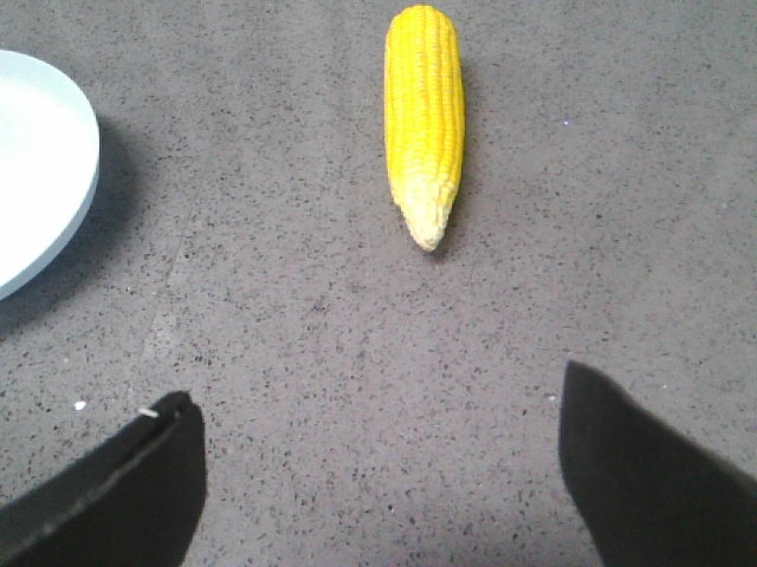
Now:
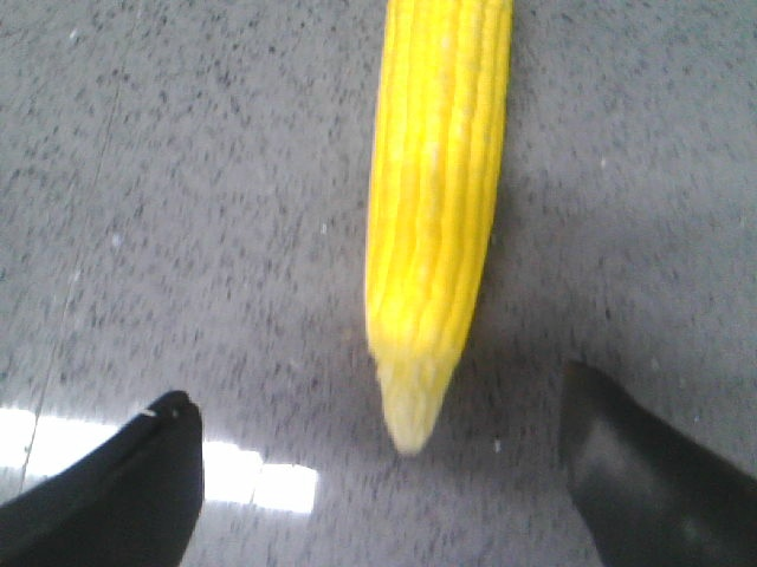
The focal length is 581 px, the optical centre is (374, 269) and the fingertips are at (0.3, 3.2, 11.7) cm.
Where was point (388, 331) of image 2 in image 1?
[405, 171]
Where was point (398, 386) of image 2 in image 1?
[415, 202]
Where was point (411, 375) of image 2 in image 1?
[423, 191]
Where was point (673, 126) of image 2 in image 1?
[576, 103]
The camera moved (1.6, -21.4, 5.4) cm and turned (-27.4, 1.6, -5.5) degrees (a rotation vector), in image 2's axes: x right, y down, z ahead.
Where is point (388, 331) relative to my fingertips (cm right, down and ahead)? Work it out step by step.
Match in image 1: (405, 171)
Lens distortion: small
With the camera's turn undone = (405, 171) rotated by (27.4, -1.6, 5.5) degrees = (421, -164)
Shift in y = -164 - 331 = -495 px
Pixels from centre = -164 - 269 = -433 px
Depth = (focal length * move down - pixels from centre * move ahead) / shift = (581 * (-21.4) - (-433) * 5.4) / (-495) = (-12433.4 - (-2338.2)) / (-495) = -10095.2 / (-495) = 20.4 cm
Right of the camera = (x - centre x) * depth / focal length = (388 - 374) * 20.4 / 581 = 0.5 cm
Down from the camera = (y - centre y) * depth / focal length = (331 - 269) * 20.4 / 581 = 2.2 cm
From the fingertips = (right, down, depth) - fingertips = (0.5, 2.2, 20.4) - (0.3, 3.2, 11.7) = (0.2, -1.0, 8.7) cm
Would the fingertips close on that exact spot? no
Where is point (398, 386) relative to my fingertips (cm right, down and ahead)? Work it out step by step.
Match in image 1: (415, 202)
Lens distortion: small
With the camera's turn undone = (415, 202) rotated by (27.4, -1.6, 5.5) degrees = (428, -117)
Shift in y = -117 - 386 = -503 px
Pixels from centre = -117 - 269 = -386 px
Depth = (focal length * move down - pixels from centre * move ahead) / shift = (581 * (-21.4) - (-386) * 5.4) / (-503) = (-12433.4 - (-2084.4)) / (-503) = -10349 / (-503) = 20.6 cm
Right of the camera = (x - centre x) * depth / focal length = (398 - 374) * 20.6 / 581 = 0.9 cm
Down from the camera = (y - centre y) * depth / focal length = (386 - 269) * 20.6 / 581 = 4.1 cm
From the fingertips = (right, down, depth) - fingertips = (0.9, 4.1, 20.6) - (0.3, 3.2, 11.7) = (0.6, 0.9, 8.9) cm
Would the fingertips close on that exact spot? no
